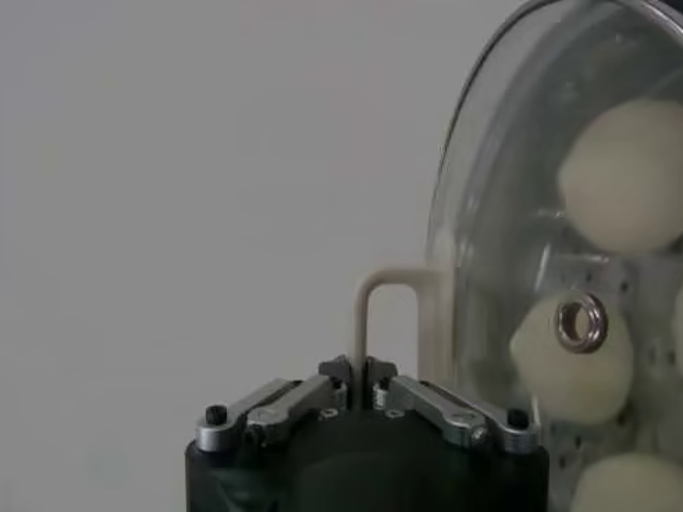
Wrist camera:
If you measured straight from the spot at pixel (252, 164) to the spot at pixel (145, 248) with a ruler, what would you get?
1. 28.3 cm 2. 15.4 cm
2
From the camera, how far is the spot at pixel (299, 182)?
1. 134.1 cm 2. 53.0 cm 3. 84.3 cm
2
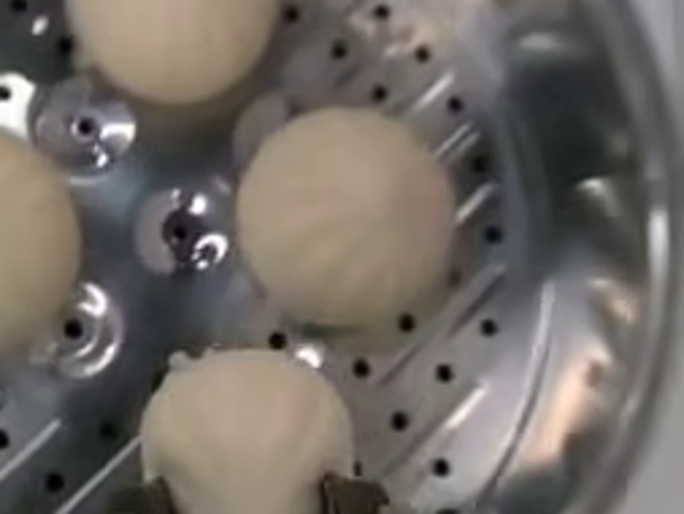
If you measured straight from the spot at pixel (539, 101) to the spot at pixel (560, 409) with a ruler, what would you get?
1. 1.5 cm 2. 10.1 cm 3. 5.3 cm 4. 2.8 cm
2
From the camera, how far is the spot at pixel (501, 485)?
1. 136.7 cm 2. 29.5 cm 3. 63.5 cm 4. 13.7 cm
2
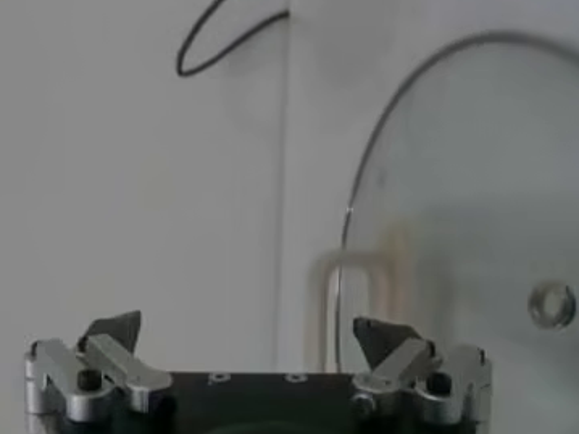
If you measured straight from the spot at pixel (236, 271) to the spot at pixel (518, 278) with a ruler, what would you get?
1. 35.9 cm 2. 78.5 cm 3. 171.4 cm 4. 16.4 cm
1
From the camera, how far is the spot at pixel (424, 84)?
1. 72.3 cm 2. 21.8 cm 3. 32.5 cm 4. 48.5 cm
3
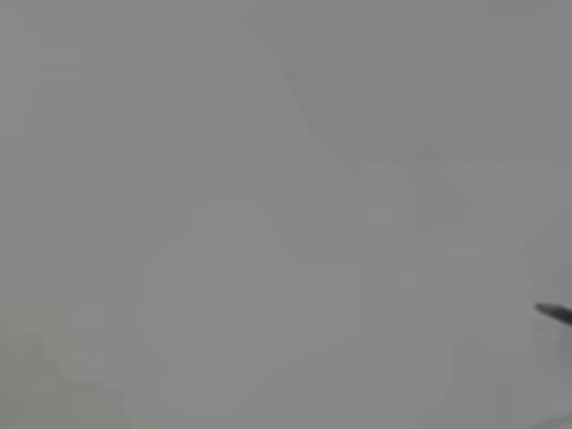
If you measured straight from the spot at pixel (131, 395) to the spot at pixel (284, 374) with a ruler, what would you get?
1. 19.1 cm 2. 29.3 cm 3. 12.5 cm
3
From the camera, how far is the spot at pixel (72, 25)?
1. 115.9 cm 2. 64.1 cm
2
